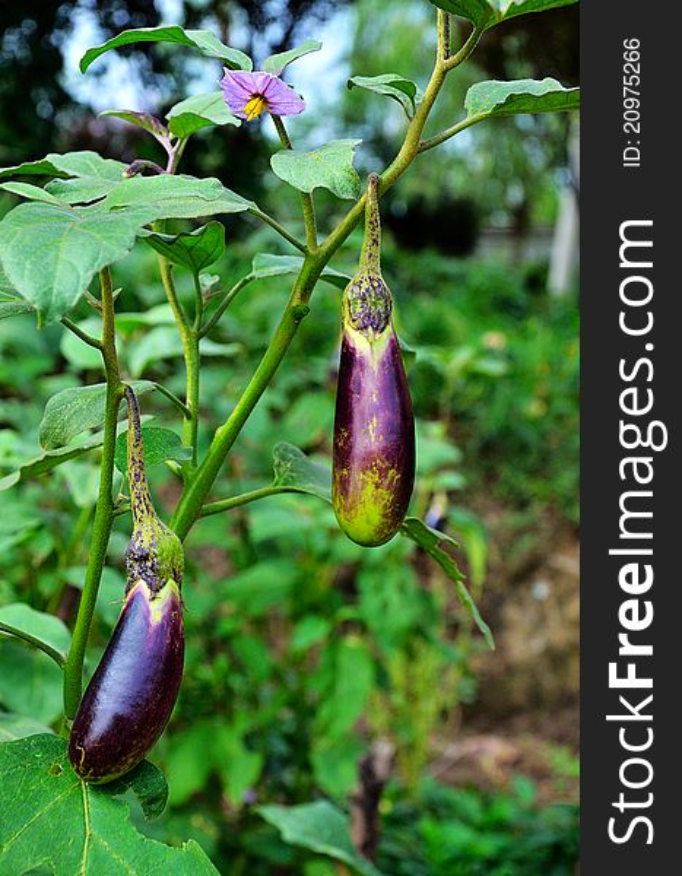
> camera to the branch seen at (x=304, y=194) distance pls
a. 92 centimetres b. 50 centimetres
a. 92 centimetres
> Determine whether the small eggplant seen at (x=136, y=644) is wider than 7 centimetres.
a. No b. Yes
a. No
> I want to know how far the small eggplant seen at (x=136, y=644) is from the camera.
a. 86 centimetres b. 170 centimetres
a. 86 centimetres
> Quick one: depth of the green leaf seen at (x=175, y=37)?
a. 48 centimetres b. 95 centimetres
b. 95 centimetres
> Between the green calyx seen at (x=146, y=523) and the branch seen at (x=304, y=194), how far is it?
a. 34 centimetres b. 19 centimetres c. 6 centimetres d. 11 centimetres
b. 19 centimetres
